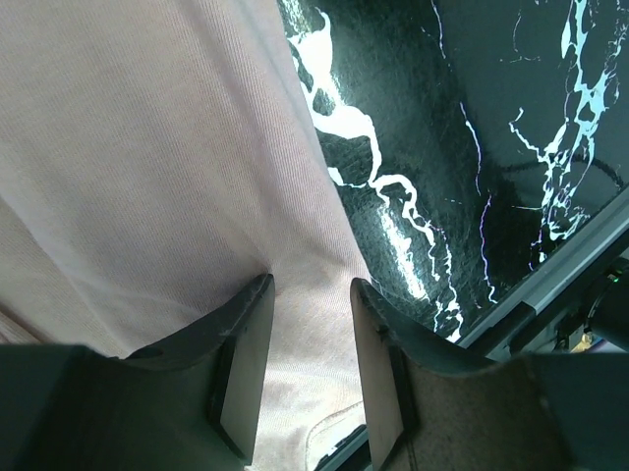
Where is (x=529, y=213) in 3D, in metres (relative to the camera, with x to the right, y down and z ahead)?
(0.130, -0.016, 0.232)

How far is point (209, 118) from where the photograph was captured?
0.382 feet

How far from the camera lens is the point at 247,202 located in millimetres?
133

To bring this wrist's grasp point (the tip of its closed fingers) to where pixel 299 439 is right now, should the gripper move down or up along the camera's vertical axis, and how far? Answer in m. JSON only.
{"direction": "down", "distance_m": 0.089}

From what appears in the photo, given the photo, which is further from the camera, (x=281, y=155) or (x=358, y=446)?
(x=358, y=446)

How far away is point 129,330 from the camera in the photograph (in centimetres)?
13.2

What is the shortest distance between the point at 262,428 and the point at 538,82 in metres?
0.22

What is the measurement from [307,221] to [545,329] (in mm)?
235

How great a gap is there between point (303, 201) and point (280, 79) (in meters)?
0.04

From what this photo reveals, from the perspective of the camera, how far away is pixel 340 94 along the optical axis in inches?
5.38

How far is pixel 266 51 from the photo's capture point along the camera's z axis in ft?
0.38

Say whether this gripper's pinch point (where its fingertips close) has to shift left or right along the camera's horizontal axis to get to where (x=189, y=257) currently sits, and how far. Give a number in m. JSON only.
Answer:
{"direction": "left", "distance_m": 0.041}

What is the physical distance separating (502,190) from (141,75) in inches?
7.25

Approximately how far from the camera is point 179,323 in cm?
14.0

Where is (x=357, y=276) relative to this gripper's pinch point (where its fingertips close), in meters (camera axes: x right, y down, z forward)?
(0.020, -0.003, 0.023)

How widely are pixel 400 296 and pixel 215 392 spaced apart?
0.14 metres

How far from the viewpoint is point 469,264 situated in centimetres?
22.1

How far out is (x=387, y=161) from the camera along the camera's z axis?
6.29 inches

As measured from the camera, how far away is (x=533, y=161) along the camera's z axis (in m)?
0.21

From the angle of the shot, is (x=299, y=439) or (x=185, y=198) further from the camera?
(x=299, y=439)

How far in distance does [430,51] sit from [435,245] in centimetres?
9.3

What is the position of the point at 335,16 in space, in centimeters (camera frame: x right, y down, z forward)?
(0.6, -7.3, 12.4)

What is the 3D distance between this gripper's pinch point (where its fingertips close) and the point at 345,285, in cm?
2.6

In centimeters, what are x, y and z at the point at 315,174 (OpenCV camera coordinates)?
(0.0, -2.4, 14.0)

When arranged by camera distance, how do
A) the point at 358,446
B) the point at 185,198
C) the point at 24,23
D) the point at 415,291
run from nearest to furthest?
the point at 24,23 → the point at 185,198 → the point at 415,291 → the point at 358,446

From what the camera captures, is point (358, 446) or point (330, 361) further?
point (358, 446)

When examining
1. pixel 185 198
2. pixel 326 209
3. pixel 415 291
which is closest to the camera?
pixel 185 198
